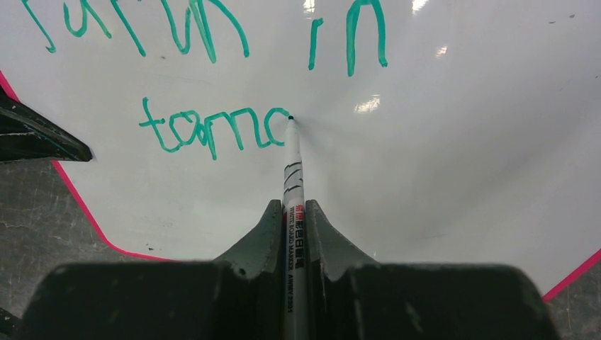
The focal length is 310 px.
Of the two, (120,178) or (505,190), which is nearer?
(505,190)

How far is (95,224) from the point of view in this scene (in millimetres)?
297

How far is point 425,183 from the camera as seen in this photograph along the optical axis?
200mm

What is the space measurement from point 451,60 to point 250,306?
15.0 cm

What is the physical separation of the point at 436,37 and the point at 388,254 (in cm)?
17.4

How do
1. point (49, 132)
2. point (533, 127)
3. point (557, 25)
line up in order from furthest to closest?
1. point (49, 132)
2. point (533, 127)
3. point (557, 25)

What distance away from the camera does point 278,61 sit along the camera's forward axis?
0.163 m

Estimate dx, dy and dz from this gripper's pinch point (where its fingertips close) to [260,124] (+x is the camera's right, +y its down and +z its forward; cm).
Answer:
(-2.3, -4.6, 4.1)

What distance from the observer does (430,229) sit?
0.749 feet

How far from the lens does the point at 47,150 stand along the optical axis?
22.4 centimetres

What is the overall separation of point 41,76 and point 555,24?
283mm

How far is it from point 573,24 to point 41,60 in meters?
0.281

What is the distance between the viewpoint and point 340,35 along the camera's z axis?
149 mm

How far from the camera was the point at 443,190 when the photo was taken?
0.201 meters

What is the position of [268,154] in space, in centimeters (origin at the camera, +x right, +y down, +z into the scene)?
(-2.0, -1.2, 20.5)

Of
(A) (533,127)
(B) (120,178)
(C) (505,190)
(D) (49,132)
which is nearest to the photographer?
(A) (533,127)

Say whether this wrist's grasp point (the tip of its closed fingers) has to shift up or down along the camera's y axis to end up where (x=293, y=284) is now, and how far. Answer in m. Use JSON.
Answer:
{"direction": "down", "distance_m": 0.017}

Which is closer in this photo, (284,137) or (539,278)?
(284,137)

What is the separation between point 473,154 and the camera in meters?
0.180

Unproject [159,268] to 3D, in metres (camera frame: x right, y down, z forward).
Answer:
(-0.016, 0.011, 0.034)

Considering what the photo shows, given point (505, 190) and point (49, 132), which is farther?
point (49, 132)

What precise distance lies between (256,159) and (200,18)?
91mm

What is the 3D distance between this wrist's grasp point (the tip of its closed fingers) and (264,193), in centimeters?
8.4

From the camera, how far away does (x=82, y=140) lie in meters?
0.225

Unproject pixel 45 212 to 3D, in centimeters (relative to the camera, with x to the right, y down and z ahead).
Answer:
(-29.0, 4.7, 34.6)

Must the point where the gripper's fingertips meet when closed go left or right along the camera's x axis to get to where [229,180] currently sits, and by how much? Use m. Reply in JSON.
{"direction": "left", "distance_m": 0.050}

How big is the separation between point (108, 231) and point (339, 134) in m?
0.255
